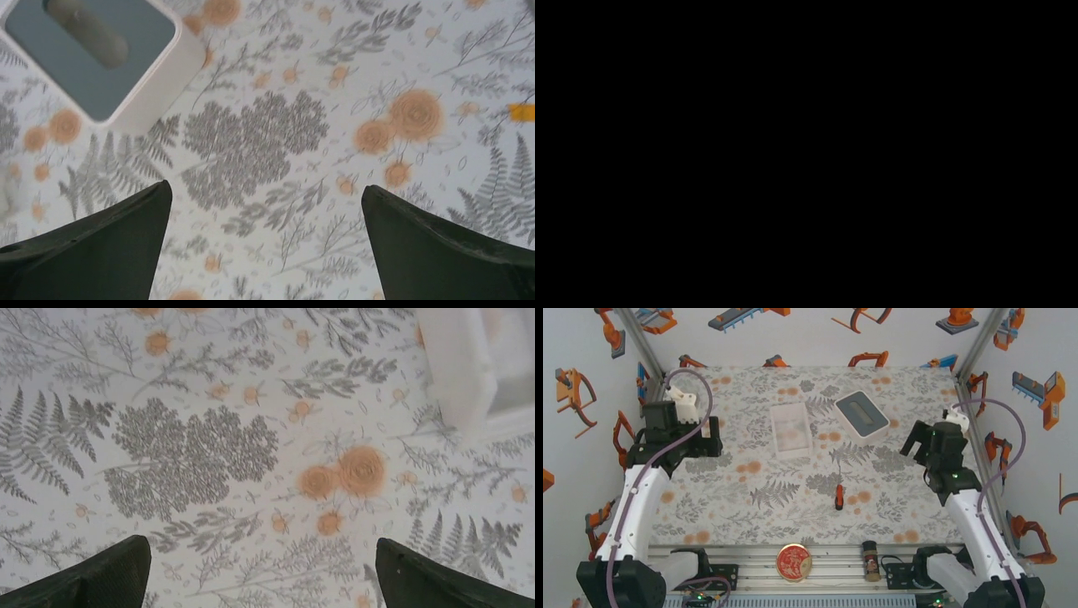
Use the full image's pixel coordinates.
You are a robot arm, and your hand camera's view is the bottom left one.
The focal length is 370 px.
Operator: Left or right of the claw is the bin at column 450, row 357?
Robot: right
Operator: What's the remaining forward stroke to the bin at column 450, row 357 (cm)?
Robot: 19.9 cm
